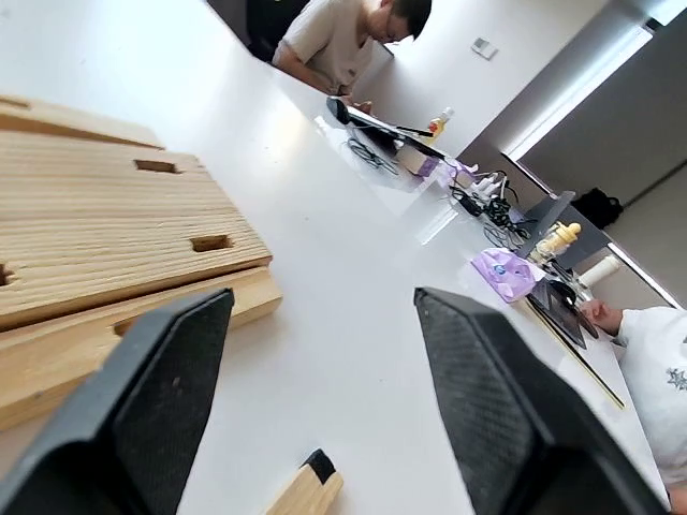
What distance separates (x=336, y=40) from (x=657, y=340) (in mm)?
1449

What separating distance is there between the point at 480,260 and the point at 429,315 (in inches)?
23.57

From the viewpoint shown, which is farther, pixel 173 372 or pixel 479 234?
pixel 479 234

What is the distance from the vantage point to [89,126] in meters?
0.247

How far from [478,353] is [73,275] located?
0.617ft

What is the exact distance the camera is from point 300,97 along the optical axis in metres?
0.727

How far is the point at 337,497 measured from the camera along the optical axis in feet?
0.607

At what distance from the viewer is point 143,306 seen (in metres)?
0.175

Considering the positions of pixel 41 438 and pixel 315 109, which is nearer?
pixel 41 438

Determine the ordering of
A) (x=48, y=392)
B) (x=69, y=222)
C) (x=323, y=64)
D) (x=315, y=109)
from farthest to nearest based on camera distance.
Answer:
(x=323, y=64)
(x=315, y=109)
(x=69, y=222)
(x=48, y=392)

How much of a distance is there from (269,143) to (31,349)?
0.407 meters

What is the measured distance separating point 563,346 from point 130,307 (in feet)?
2.162

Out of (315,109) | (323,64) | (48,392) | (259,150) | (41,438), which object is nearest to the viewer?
(41,438)

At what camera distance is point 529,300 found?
646 millimetres

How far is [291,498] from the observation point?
16.3 centimetres

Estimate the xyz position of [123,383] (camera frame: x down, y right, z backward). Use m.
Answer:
(0.019, -0.036, -0.057)

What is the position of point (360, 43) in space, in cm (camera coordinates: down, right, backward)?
(-95.4, 10.7, -133.4)

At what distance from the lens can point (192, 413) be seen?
0.249 feet

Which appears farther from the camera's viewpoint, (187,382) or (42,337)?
(42,337)

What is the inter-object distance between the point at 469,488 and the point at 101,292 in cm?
18.0

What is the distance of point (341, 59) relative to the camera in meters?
1.344

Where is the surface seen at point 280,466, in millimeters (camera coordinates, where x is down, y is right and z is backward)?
(104, -29, -180)

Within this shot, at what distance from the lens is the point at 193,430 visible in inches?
3.03
